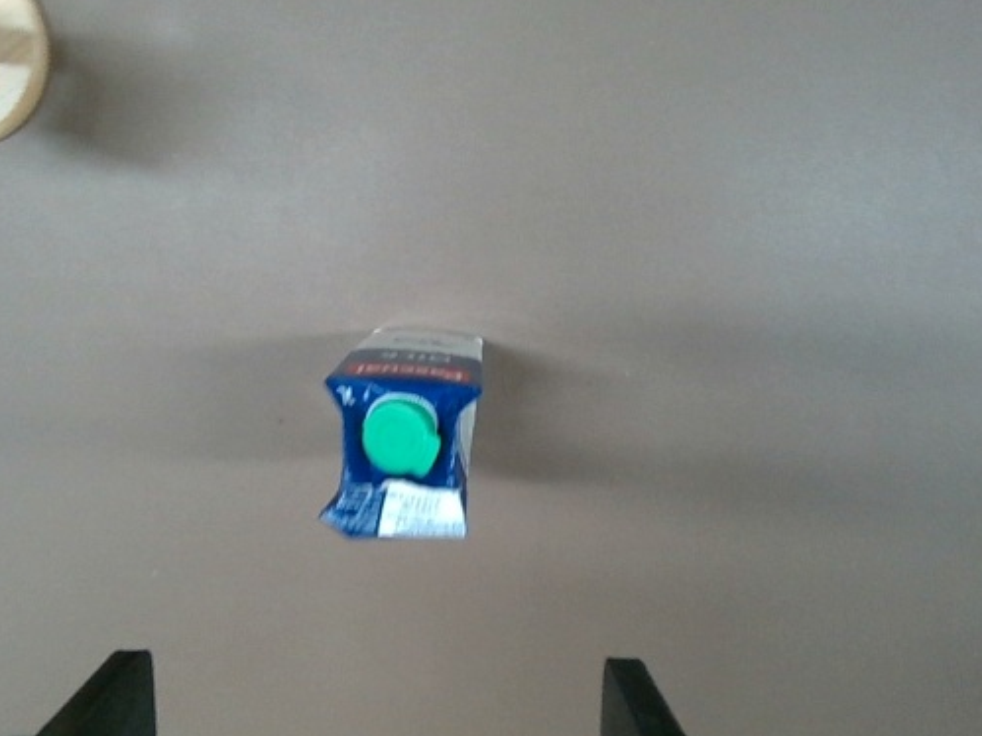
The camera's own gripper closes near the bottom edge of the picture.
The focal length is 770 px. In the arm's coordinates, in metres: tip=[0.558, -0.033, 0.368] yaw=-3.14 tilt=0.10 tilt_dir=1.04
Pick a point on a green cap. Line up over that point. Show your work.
Green cap: at (402, 428)
Going straight down, the gripper lands at: (424, 482)
Offset right in the picture ≈ -0.009 m
Offset up in the picture ≈ 0.025 m
Picture right, in the arm's axes = (cos(yaw), sin(yaw)) = (cos(-3.14), sin(-3.14)) = (-1.000, -0.002)
Picture up, in the arm's axes = (-sin(yaw), cos(yaw)) = (0.002, -1.000)
Move = offset right × picture right + offset up × picture up = -0.009 × (-1.000, -0.002) + 0.025 × (0.002, -1.000) = (0.009, -0.025) m
New position = tip + move = (0.558, -0.033) + (0.009, -0.025) = (0.567, -0.058) m
Distance to move = √(0.009² + (-0.025)²) = 0.027 m
Lined up already (within 0.02 m)? 0.027 ≥ 0.02, so no
